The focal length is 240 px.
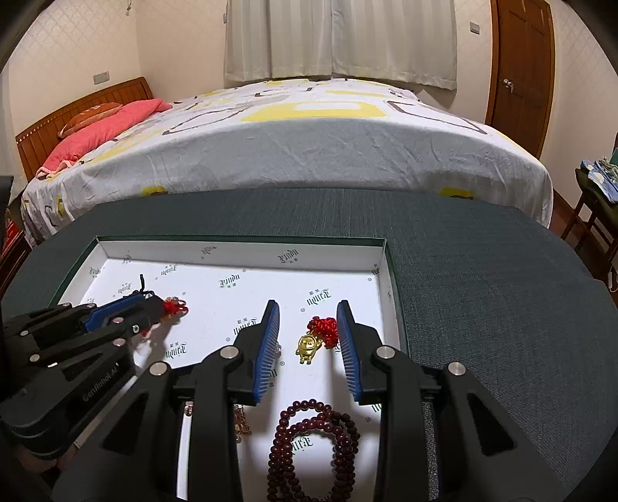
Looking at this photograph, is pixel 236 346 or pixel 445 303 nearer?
pixel 236 346

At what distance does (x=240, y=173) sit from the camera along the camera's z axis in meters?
0.370

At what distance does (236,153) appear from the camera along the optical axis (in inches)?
14.10

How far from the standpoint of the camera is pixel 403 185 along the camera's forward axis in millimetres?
342

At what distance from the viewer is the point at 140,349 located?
5.68 inches

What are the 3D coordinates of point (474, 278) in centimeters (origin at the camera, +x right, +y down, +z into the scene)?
(16.2, 2.9, 18.9)

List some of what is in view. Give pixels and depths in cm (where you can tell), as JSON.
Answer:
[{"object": "gold figure charm", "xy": [315, 338], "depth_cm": 15.1}, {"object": "bed", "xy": [309, 135], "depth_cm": 33.1}, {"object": "dark red bead bracelet", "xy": [313, 443]}]

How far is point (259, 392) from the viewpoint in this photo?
0.066m

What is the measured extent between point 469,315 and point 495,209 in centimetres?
24.9

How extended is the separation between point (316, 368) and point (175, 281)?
14.9cm

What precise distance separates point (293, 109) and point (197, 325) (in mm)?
404

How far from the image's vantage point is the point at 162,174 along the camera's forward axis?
15.37 inches

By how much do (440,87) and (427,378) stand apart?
6.097 feet

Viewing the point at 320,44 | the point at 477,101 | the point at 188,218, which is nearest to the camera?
the point at 188,218

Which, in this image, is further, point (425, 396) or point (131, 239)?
point (131, 239)

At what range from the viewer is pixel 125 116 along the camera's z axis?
0.883 meters

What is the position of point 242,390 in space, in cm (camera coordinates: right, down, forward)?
(-2.0, 4.4, 6.2)

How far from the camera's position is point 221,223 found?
0.957 ft
